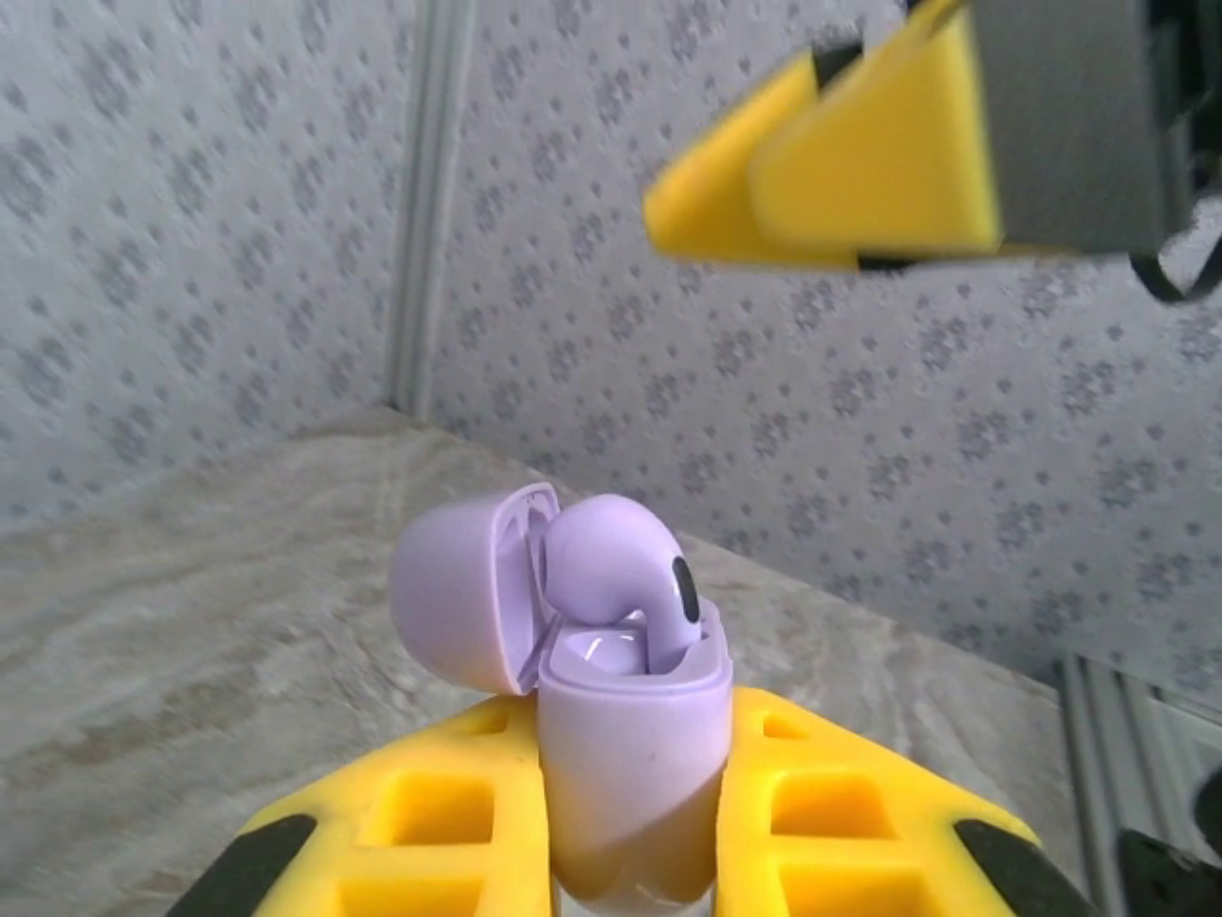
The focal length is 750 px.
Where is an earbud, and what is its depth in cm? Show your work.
Location: (613, 562)
Endpoints: (548, 525), (700, 624)
Span in pixels = √((700 − 548)² + (624 − 525)²) = 181 px
Physical span ≈ 1.9 cm
Distance from the camera = focal length × physical span / span in pixels = 750 × 1.9 / 181 = 7.9 cm
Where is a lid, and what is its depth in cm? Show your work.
Location: (468, 610)
Endpoints: (464, 685), (477, 500)
Span in pixels = √((477 − 464)² + (685 − 500)²) = 185 px
Physical span ≈ 2.0 cm
Distance from the camera = focal length × physical span / span in pixels = 750 × 2.0 / 185 = 8.1 cm
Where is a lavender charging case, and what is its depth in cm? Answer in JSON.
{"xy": [634, 744], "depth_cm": 6.9}
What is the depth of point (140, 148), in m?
0.527
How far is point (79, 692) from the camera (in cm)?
40.6
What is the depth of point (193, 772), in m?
0.377
